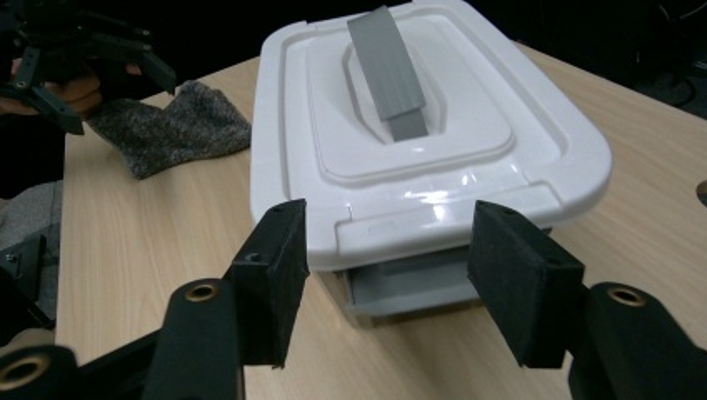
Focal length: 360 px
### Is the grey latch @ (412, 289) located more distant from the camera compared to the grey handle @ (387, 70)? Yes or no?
no

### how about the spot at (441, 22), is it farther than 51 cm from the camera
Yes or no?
no

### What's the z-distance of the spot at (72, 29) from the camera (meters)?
0.326 m from the camera.

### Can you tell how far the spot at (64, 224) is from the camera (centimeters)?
I'd say 37.4 cm.

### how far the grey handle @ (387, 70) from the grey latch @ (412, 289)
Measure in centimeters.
Just about 11.5 cm.

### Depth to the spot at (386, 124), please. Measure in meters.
That's 0.197 m.

